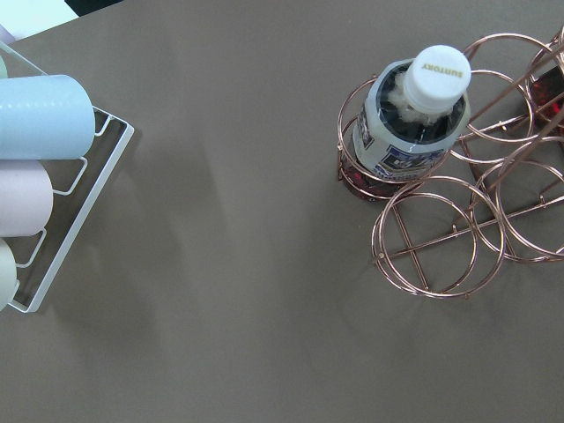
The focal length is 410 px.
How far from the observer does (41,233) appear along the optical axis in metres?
0.45

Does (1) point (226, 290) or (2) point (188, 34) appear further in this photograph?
(2) point (188, 34)

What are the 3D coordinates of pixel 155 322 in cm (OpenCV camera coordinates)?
(-13.1, 11.3, 42.4)

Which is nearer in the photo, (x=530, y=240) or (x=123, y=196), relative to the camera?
(x=530, y=240)

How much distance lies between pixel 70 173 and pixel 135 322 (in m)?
0.18

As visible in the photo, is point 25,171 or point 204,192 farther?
point 204,192

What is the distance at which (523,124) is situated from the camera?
1.342 feet

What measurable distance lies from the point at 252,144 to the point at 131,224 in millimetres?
157

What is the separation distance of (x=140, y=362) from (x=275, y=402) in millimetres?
143

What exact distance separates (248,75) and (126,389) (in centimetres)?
35.6

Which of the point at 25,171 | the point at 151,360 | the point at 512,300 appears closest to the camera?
the point at 25,171

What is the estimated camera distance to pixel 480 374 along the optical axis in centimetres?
37.9

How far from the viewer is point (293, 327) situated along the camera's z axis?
406mm

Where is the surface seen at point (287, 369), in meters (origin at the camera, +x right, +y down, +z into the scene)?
(0.005, 0.152, 0.400)

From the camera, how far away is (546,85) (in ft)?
1.25

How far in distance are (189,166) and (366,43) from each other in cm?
23.5

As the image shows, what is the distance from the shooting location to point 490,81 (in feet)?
1.38

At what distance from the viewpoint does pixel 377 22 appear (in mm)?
448

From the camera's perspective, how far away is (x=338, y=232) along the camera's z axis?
416 millimetres

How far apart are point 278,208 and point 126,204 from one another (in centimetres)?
16.8

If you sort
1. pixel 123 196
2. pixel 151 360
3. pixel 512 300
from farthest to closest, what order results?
pixel 123 196
pixel 151 360
pixel 512 300

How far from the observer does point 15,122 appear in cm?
32.3

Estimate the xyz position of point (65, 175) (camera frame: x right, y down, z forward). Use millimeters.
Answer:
(-243, -43, 459)
